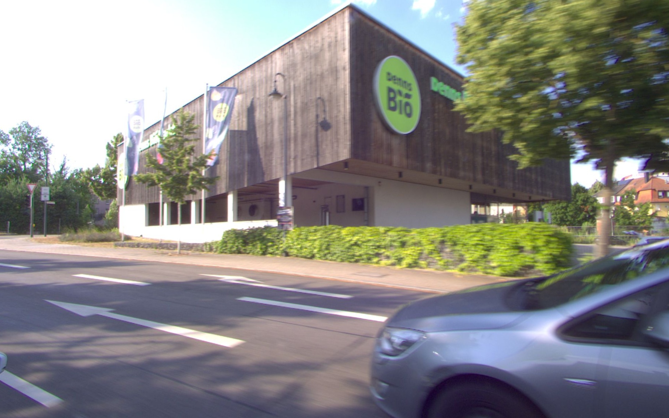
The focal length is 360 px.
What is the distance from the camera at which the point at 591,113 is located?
6057 mm

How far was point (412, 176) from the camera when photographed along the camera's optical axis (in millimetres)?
19900

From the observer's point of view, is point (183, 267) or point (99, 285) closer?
point (99, 285)

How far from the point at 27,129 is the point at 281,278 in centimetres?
8109

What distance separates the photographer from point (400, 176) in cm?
1851

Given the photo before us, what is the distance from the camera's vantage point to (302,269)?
10.5m

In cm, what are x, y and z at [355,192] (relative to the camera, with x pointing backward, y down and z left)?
(-2133, -91, -121)

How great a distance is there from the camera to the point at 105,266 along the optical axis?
1146cm

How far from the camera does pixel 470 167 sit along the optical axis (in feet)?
65.4

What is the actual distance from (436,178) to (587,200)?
57.6 meters

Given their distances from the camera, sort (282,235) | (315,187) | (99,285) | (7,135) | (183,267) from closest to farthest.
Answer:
(99,285)
(183,267)
(282,235)
(315,187)
(7,135)

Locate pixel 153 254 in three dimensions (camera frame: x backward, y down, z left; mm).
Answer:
(-15021, 1839, 7592)

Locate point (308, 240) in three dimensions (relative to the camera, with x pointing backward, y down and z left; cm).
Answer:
(-1307, 112, 94)

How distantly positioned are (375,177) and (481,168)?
626 cm

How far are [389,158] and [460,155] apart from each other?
6.30 meters

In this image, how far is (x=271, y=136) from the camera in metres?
16.5

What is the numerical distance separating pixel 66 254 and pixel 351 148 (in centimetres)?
1299

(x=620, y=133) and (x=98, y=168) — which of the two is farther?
(x=98, y=168)

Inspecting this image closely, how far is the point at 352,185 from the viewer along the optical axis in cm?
2149

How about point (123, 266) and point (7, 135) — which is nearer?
point (123, 266)

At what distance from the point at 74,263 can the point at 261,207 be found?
15.0 metres

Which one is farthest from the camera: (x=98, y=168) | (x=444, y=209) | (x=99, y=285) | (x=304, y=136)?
(x=98, y=168)

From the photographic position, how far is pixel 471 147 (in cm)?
2003
